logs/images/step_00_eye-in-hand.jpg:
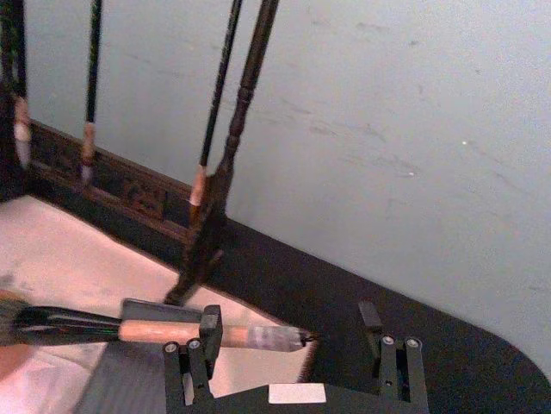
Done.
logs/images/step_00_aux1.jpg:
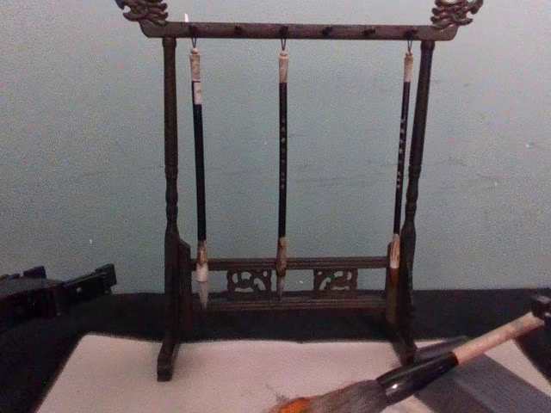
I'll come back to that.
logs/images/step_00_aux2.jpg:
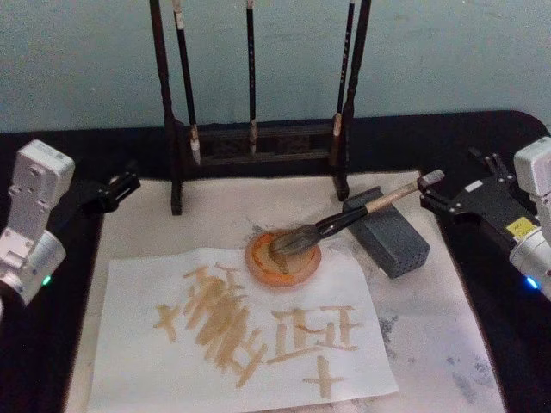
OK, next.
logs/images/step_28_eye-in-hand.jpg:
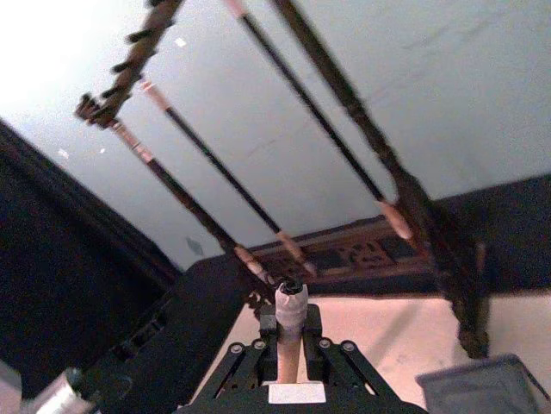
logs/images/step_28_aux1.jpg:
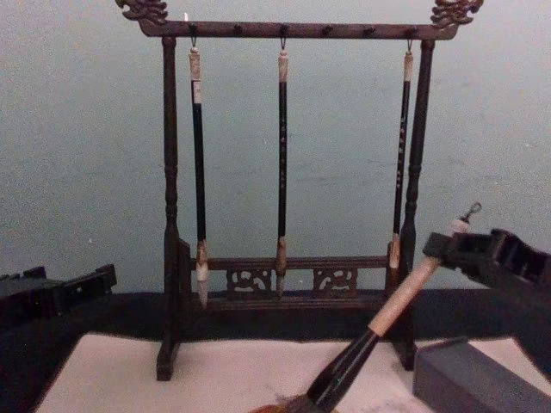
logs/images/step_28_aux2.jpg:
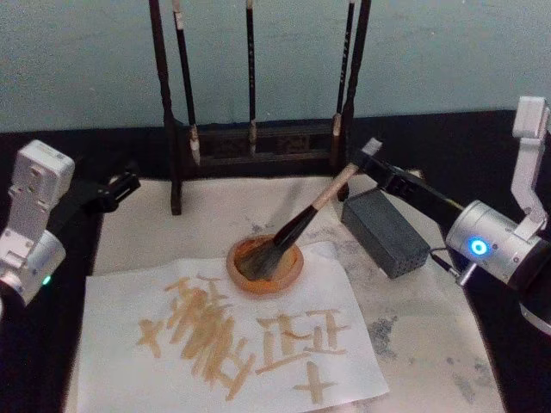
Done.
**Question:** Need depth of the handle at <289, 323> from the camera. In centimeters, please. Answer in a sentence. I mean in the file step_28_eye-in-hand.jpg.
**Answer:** The handle at <289, 323> sits about 14.8 centimeters away.

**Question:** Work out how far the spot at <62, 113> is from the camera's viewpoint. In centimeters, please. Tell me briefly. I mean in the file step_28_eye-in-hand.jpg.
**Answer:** Somewhere near 74.3 centimeters.

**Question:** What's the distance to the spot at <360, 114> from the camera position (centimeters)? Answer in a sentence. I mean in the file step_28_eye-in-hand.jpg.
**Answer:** It's roughly 22.0 centimeters from the lens.

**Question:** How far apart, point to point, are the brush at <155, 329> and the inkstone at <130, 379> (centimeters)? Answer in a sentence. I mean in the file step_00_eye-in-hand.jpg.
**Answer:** The distance is about 3.3 centimeters.

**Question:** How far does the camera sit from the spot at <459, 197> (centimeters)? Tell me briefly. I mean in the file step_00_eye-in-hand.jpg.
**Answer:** Around 39.2 centimeters.

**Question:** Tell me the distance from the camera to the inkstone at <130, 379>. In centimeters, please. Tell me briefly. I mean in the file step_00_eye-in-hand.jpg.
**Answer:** Roughly 20.7 centimeters.

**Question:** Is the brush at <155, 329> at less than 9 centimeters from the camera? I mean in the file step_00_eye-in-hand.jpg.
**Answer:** No

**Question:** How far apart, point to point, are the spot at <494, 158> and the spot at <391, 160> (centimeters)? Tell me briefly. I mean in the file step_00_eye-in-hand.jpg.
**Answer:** About 10.7 centimeters apart.

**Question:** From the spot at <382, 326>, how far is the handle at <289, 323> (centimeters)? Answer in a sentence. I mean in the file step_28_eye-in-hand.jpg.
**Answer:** It's about 22.9 centimeters.

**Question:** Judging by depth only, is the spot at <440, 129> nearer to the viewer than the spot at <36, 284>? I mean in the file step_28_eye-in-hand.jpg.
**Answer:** Yes

